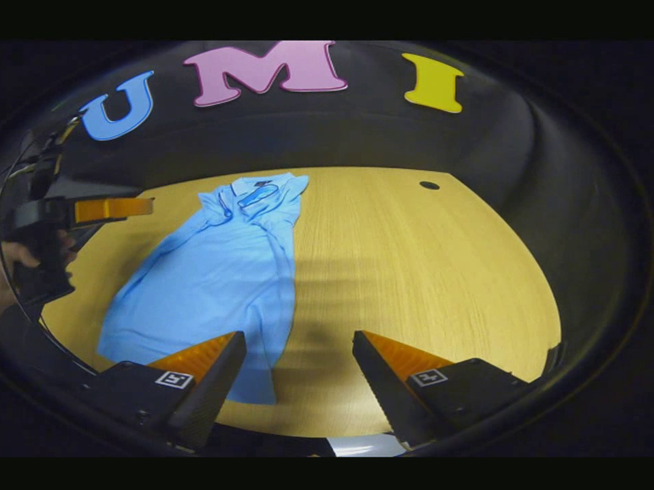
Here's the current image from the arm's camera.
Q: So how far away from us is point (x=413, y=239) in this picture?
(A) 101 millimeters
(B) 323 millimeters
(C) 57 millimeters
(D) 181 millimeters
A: (B) 323 millimeters
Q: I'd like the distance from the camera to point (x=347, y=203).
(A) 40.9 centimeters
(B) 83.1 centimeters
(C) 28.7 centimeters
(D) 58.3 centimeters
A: (A) 40.9 centimeters
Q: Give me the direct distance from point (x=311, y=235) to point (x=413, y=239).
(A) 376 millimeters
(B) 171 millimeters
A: (B) 171 millimeters
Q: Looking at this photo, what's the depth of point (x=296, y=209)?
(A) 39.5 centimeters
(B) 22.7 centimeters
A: (A) 39.5 centimeters
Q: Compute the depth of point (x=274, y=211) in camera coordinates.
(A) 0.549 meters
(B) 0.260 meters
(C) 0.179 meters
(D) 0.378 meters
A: (D) 0.378 meters
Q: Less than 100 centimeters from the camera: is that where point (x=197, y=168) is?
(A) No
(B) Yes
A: (B) Yes
